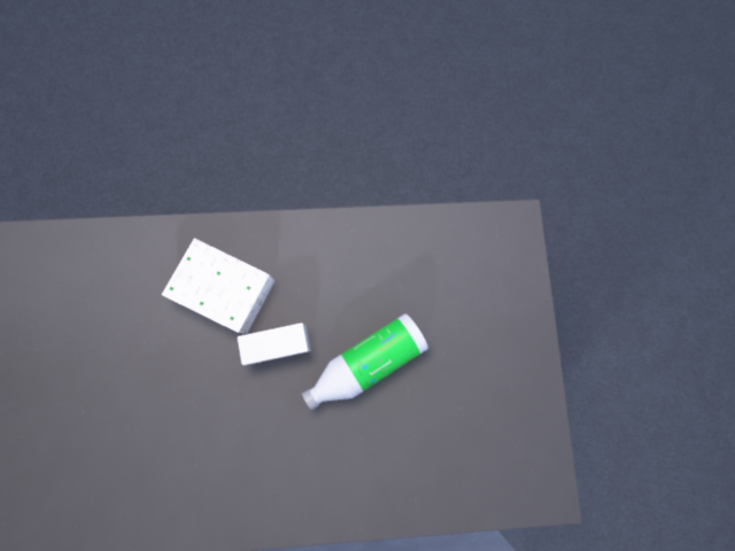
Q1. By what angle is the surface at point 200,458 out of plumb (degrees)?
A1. 90°

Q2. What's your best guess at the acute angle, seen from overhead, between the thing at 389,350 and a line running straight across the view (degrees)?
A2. 32°

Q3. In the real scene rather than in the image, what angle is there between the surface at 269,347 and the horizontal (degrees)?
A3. 0°

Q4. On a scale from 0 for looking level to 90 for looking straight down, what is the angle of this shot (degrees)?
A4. 80°

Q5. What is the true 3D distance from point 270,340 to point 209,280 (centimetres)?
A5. 13.7cm

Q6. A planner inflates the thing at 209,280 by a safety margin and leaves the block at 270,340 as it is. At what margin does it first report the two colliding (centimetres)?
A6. 0.7cm

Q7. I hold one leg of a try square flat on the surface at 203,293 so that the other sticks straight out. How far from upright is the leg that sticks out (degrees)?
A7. 0°

